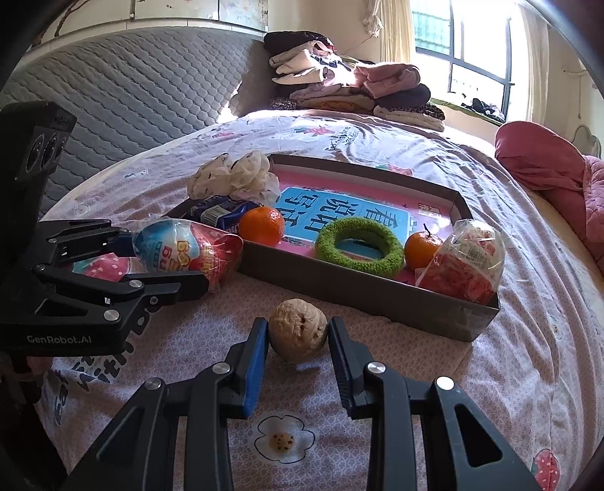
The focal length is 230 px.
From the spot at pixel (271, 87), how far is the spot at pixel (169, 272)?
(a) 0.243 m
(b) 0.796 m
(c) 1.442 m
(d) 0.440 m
c
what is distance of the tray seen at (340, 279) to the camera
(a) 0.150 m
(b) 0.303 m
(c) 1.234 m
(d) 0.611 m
a
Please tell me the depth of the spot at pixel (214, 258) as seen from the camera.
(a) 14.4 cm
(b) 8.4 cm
a
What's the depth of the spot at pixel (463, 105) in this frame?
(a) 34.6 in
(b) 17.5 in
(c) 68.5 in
c
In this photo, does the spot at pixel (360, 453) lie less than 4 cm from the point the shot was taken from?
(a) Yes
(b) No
b
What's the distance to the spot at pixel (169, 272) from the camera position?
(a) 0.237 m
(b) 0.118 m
b
